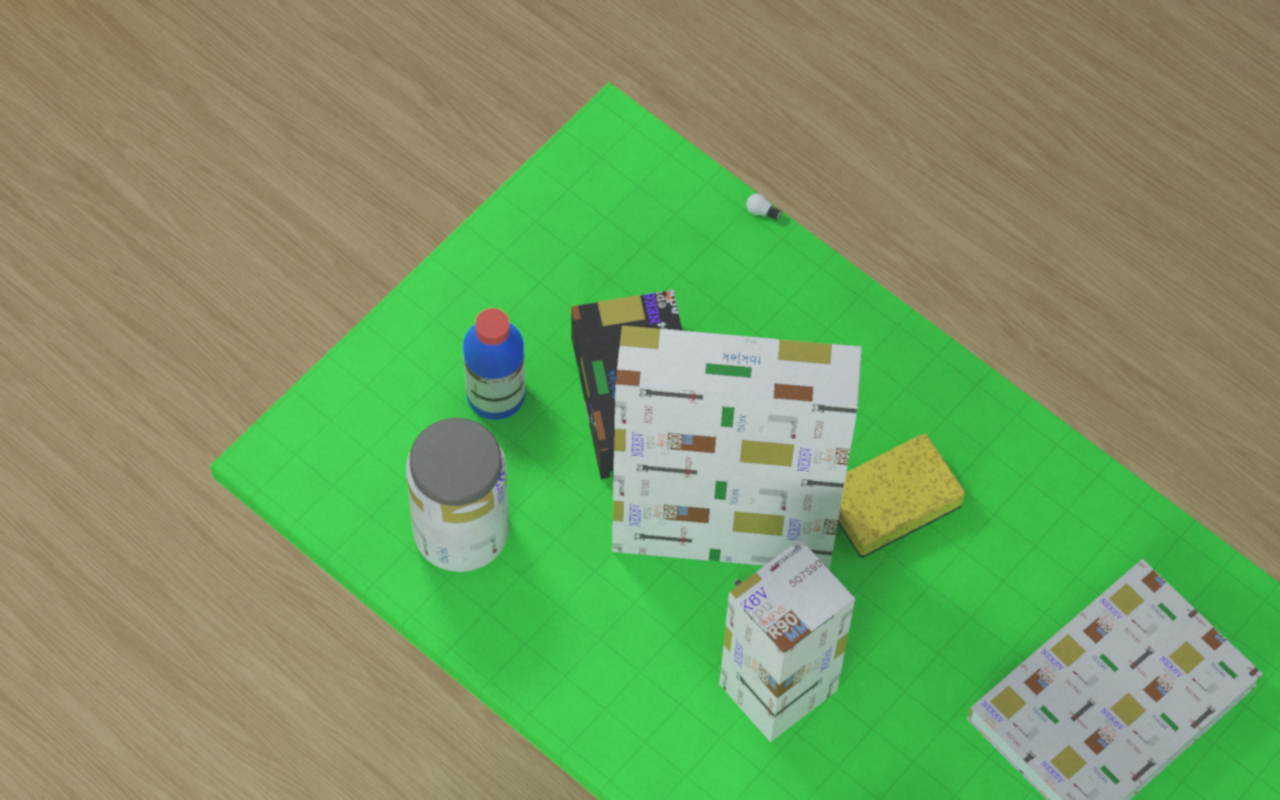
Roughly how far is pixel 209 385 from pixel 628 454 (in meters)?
1.209

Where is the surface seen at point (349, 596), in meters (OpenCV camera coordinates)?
(-0.332, 0.225, 3.632)

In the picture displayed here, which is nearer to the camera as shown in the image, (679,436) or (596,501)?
(679,436)

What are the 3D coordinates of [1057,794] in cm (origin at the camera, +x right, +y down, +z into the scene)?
(35.5, 33.6, 270.6)

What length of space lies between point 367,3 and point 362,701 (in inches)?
37.03

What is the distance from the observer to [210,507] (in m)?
3.680

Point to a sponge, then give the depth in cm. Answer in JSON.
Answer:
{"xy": [897, 495], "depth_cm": 282.8}

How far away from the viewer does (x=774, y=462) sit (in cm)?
264.1

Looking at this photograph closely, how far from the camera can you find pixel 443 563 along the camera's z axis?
2.804m

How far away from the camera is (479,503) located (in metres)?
2.707

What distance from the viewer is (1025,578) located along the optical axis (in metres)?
2.827

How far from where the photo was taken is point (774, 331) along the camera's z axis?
9.632 ft

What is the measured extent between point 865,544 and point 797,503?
0.126m

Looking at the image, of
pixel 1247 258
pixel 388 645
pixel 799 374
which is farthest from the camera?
pixel 1247 258

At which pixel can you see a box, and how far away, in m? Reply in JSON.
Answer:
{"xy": [785, 639], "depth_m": 2.576}

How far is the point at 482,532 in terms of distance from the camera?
9.037 ft

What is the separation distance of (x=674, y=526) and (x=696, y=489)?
3.17 inches

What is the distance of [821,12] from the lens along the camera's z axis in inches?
157.72

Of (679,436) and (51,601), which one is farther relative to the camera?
(51,601)
